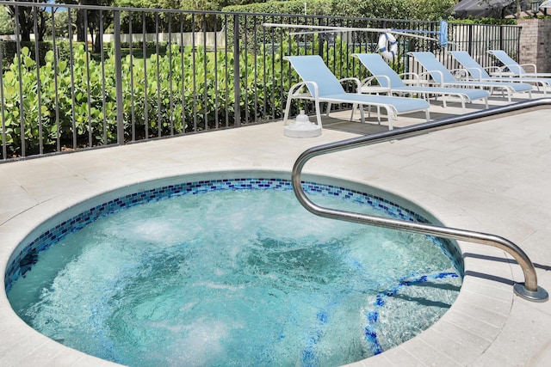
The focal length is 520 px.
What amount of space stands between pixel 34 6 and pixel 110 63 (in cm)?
165

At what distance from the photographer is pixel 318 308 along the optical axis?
272 centimetres

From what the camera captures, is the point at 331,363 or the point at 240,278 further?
the point at 240,278

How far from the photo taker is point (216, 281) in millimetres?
3061

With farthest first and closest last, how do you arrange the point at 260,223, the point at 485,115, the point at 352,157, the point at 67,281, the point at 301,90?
1. the point at 301,90
2. the point at 352,157
3. the point at 260,223
4. the point at 67,281
5. the point at 485,115

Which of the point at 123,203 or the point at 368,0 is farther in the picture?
the point at 368,0

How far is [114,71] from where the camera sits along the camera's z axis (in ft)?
20.0

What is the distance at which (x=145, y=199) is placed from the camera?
4.31 metres

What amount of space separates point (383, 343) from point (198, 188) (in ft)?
8.80

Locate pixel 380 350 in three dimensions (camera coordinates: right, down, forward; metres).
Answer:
(0.46, 0.73, 2.26)

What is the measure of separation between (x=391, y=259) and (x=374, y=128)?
155 inches

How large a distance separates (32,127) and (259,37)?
59.4 feet

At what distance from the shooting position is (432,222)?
3.42 meters

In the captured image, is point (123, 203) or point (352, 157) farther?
point (352, 157)

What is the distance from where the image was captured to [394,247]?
3.44 metres

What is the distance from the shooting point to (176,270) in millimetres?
3221

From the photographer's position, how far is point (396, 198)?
12.8ft

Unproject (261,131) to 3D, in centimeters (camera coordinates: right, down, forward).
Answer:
(-19, -67, 676)

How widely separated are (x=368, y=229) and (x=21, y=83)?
3.65 meters

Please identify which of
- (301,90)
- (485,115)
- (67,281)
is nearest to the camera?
(485,115)

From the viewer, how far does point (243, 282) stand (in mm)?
3045

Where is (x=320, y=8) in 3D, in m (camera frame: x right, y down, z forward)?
(1.86, -7.23, 21.34)

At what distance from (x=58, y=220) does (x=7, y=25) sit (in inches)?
1534
